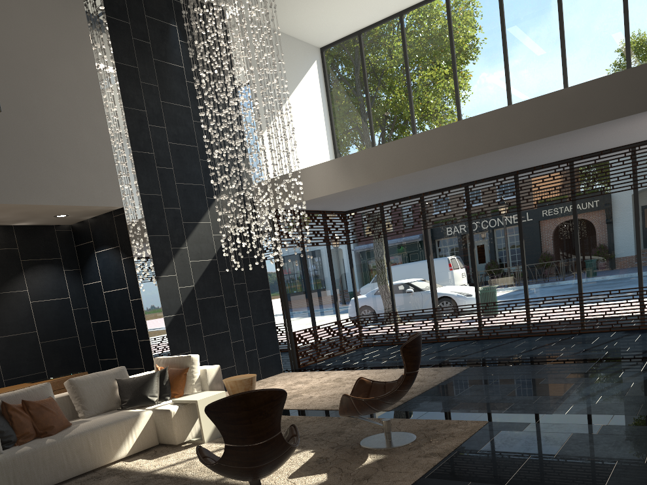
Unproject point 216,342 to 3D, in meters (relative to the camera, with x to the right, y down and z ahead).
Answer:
(-1.65, 1.51, 8.53)

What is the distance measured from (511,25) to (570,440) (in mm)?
7789

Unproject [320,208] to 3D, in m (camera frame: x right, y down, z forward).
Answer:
(-0.06, -0.59, 10.91)

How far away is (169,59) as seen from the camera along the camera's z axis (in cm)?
888

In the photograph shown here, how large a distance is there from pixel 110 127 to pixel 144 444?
4.28m

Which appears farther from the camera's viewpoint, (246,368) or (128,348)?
(246,368)

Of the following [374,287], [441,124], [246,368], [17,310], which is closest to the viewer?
[17,310]

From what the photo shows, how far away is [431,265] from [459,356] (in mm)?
2529

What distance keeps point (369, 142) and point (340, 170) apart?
101 inches

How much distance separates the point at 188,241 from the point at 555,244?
19.5ft

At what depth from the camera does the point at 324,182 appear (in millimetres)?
9417

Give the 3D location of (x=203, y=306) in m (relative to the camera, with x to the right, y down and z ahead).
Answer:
(-1.80, 0.94, 8.48)

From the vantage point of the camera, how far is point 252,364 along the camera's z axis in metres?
9.07

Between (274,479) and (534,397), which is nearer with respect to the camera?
(274,479)

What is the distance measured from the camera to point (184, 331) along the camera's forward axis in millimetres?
8080

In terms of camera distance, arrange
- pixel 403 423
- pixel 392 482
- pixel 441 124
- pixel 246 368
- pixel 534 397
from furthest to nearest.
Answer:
pixel 441 124
pixel 246 368
pixel 534 397
pixel 403 423
pixel 392 482

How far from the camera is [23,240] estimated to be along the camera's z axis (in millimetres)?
7825

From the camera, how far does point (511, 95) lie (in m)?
10.1

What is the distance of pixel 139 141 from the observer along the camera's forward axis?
8.14 metres

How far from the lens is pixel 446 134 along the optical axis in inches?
324

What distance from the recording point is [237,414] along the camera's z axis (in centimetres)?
296

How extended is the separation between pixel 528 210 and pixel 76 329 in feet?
24.5

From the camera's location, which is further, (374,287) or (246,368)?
(374,287)
